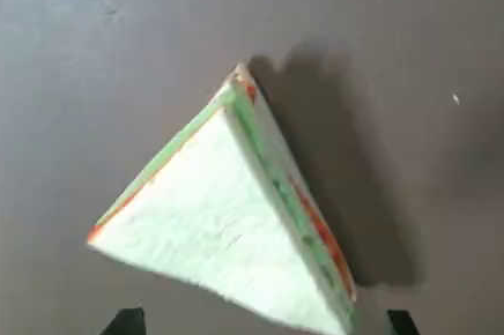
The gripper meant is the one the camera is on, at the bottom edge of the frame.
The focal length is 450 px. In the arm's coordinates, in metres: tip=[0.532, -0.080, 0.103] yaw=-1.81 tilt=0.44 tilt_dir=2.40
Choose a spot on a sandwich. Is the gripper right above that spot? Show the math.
Sandwich: pixel (235, 218)
Spot straight below the gripper: (308, 205)
Error right in the image ≈ -0.030 m
Error up in the image ≈ 0.001 m
Image right, in the arm's axes = (cos(yaw), sin(yaw)) = (cos(-1.81), sin(-1.81)) = (-0.237, -0.972)
Image up, in the arm's axes = (-sin(yaw), cos(yaw)) = (0.972, -0.237)
Move = error right · image right + error up · image up = -0.030 · (-0.237, -0.972) + 0.001 · (0.972, -0.237) = (0.008, 0.029) m
Target = tip + move = (0.532, -0.080) + (0.008, 0.029) = (0.540, -0.051) m
Distance to move = √(0.008² + 0.029²) = 0.030 m
Lined up (within 0.02 m)? 0.030 ≥ 0.02, so no
